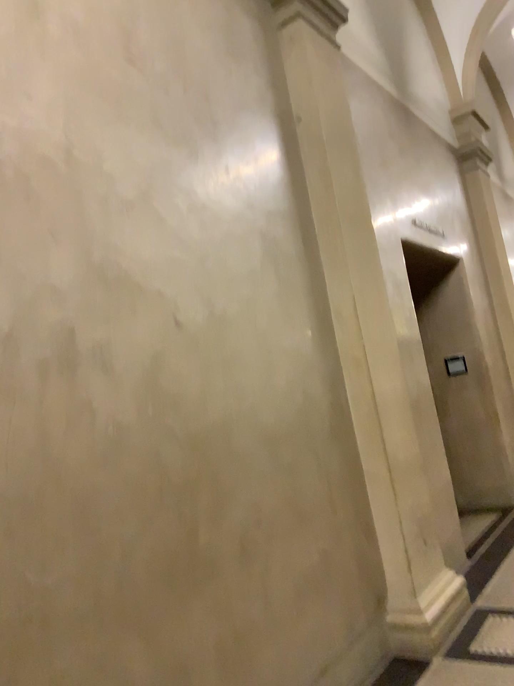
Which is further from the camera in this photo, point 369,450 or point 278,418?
point 369,450

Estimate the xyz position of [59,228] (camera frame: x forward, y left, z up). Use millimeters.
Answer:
(2010, 696, 381)

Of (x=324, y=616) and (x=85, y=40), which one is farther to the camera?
(x=324, y=616)

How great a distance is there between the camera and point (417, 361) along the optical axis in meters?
4.34

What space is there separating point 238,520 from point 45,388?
1.08m

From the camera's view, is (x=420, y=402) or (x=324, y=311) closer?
(x=324, y=311)

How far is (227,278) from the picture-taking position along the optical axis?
109 inches

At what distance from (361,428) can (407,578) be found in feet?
3.02

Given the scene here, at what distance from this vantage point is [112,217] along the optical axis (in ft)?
7.34

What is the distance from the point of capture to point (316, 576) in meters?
2.85

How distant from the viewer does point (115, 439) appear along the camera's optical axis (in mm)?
2029

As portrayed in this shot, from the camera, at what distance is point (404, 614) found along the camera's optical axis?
3.26 metres

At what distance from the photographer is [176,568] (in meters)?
2.14

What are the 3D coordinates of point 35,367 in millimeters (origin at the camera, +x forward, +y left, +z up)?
(1825, 709, -101)

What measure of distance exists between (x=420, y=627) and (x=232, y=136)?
293cm

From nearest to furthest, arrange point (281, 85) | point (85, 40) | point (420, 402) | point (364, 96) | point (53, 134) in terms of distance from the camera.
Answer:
point (53, 134) < point (85, 40) < point (281, 85) < point (420, 402) < point (364, 96)

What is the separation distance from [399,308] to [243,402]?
1957 mm

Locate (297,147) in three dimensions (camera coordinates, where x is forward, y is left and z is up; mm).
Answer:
(3598, -262, 1189)

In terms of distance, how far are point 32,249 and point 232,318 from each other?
109 centimetres

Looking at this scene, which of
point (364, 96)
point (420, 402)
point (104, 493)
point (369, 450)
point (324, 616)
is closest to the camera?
point (104, 493)

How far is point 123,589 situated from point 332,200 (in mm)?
2590

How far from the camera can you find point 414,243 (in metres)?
4.97

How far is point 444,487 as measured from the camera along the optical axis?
14.0 feet
